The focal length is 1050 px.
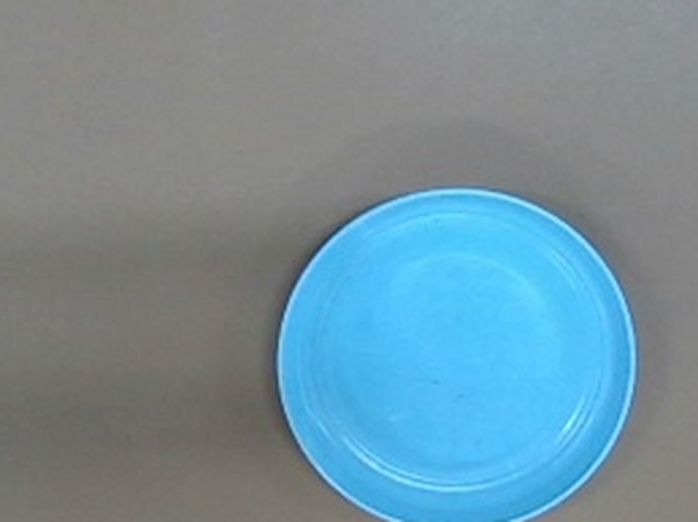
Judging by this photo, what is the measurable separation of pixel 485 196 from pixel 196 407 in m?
0.21

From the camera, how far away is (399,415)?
60.0 cm

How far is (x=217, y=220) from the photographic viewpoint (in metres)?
0.59

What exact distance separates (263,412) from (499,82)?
23.1 centimetres

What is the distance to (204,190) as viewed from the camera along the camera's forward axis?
589 millimetres

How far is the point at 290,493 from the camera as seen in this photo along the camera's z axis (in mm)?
618

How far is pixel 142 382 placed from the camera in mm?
612

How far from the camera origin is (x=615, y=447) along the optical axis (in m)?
0.60

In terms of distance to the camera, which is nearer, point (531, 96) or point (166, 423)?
point (531, 96)

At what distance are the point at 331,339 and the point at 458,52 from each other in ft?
0.57

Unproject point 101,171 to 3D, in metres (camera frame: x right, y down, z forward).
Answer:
(-0.138, -0.050, 0.591)

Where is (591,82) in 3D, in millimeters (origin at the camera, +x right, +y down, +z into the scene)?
(131, -96, 565)

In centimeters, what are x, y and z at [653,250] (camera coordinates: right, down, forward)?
(17.0, -0.6, 57.8)

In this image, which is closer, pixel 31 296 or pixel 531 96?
pixel 531 96

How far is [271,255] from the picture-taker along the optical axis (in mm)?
593

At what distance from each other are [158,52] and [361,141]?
0.396ft

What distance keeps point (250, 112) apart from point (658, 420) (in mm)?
290

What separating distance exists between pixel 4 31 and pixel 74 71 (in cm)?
4.4

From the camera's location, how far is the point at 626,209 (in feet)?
1.89

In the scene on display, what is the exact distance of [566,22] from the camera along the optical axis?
560 mm
